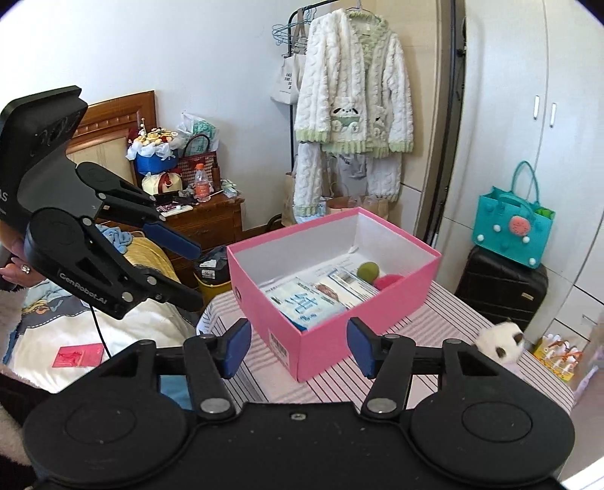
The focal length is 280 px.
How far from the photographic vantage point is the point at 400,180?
1.365m

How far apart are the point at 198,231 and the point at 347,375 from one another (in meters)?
1.022

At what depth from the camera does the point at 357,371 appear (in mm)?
370

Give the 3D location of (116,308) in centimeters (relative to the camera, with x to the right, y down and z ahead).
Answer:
(-10.9, 2.8, 14.3)

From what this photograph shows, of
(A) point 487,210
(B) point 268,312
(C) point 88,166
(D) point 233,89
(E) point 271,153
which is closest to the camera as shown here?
(C) point 88,166

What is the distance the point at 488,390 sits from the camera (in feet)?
0.170

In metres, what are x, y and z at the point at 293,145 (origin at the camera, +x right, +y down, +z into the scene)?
(-0.027, -0.721, 1.640)

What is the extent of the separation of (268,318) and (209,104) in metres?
1.343

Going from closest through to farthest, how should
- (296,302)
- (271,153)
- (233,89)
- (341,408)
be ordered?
(341,408) < (296,302) < (233,89) < (271,153)

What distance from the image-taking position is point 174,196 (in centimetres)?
116.9

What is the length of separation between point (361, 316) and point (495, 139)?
1.002 metres

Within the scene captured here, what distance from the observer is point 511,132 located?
0.754 metres

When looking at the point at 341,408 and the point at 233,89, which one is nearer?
the point at 341,408

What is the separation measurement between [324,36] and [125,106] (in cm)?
93.6

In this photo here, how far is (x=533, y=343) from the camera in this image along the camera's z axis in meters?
0.937

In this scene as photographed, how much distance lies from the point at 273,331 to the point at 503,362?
346 mm

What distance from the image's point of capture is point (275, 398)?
0.333m

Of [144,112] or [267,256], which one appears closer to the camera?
[267,256]

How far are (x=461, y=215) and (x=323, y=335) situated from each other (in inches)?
41.84

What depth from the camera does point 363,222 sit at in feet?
1.815

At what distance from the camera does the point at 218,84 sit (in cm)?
121.5

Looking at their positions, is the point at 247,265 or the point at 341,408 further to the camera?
the point at 247,265

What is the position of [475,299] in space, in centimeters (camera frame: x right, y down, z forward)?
(68.4, 14.4, 92.5)
